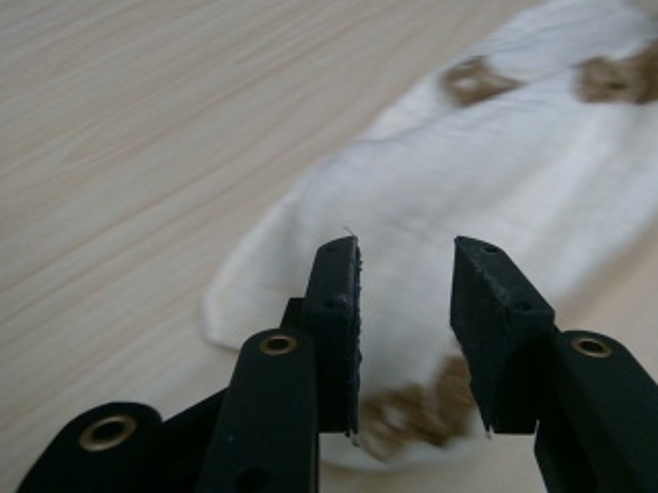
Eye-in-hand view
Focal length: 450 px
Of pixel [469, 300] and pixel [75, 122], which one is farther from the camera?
Pixel [75, 122]

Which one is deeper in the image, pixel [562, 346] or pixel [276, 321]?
Pixel [276, 321]

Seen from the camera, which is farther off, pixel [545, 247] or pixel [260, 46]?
Pixel [260, 46]

